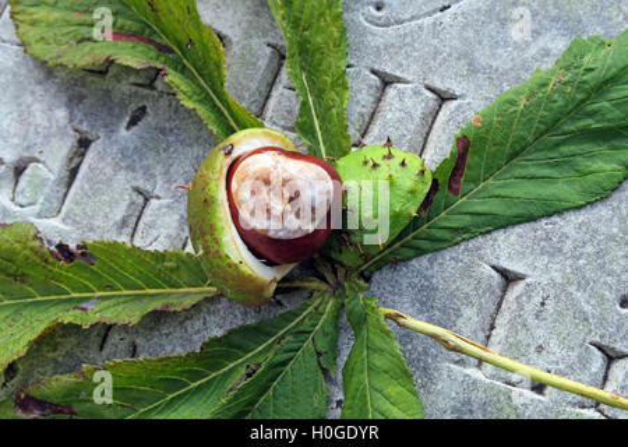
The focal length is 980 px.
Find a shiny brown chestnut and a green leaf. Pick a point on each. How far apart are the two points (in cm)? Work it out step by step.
Shiny brown chestnut: at (282, 203), depth ≈ 28.1 cm
Green leaf: at (376, 366), depth ≈ 29.7 cm
Gap across the image ≈ 5.7 cm
Depth gap = 29.7 − 28.1 = 1.6 cm
Distance = √(gap across the image² + depth gap²) = √(5.7² + 1.6²) = 5.9 cm
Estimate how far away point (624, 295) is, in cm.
31.3
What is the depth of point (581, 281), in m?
0.32
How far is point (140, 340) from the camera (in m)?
0.34
